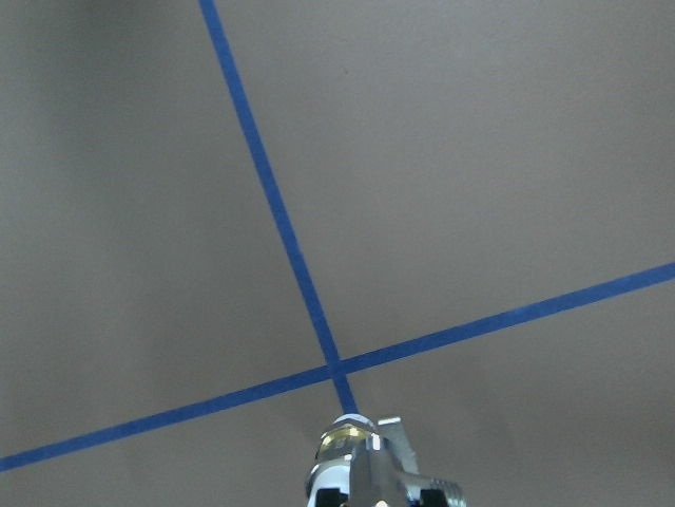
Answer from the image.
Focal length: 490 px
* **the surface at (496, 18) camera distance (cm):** 30.8
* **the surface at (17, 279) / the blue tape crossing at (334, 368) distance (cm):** 24.4
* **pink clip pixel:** Not in this picture
